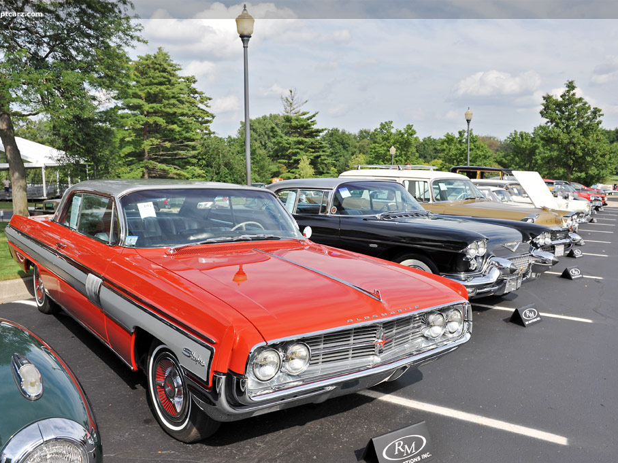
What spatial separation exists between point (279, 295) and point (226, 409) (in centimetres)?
70

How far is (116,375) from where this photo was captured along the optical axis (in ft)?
13.1

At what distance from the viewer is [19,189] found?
1213 cm

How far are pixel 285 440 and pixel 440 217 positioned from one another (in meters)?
4.73

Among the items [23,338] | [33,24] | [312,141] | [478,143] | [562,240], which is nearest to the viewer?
[23,338]

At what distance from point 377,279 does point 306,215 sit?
377 centimetres

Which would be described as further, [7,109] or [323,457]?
[7,109]

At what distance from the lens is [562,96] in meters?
44.8

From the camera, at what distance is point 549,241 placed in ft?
26.4

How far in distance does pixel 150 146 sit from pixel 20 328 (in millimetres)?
34553

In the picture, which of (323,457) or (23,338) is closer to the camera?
(23,338)

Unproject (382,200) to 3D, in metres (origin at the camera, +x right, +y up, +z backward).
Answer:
(1.07, 0.45, -6.95)

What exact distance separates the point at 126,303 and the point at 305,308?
4.41 ft

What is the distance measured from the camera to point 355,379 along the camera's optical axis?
2.78 meters

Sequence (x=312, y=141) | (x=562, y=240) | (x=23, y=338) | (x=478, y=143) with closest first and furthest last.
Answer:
(x=23, y=338) < (x=562, y=240) < (x=312, y=141) < (x=478, y=143)

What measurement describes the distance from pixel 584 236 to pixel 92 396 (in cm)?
1641

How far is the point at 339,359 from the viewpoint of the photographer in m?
2.82

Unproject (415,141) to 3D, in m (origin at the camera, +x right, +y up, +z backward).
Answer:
(11.77, 10.01, -52.84)

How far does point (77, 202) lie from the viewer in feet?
15.3

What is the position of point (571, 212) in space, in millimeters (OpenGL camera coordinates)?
(6043, 439, -11068)

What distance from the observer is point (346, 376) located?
2.77 m

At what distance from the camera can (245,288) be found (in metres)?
2.88

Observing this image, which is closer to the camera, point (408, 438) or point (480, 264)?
point (408, 438)
